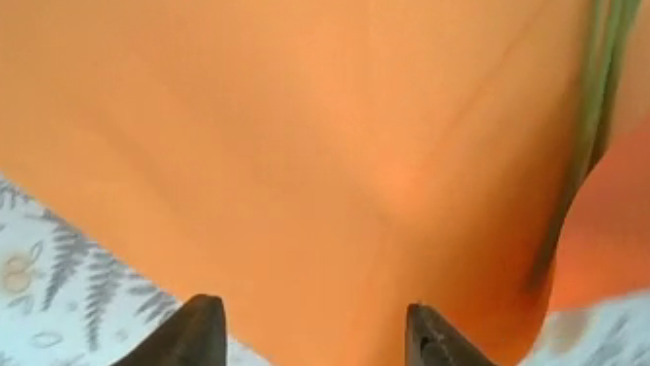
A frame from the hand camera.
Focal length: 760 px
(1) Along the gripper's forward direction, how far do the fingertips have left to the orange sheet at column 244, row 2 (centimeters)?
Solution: 16.1
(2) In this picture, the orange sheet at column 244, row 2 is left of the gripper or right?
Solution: left
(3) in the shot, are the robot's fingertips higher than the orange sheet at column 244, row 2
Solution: no
